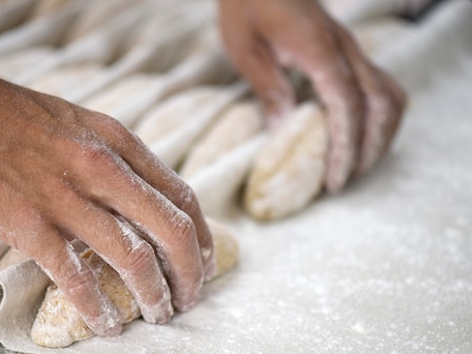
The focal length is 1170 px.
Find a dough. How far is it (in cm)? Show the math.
Pixel: (68, 319)
Edges: (31, 331), (234, 238)
Apparent span = √((234 - 31)² + (331 - 238)²) = 223 px
Physical span ≈ 13.0 cm
Depth = focal length × physical span / apparent span = 1170 × 13.0 / 223 = 68.2 cm
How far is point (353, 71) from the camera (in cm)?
89.9
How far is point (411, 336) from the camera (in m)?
0.686
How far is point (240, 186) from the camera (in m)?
0.866
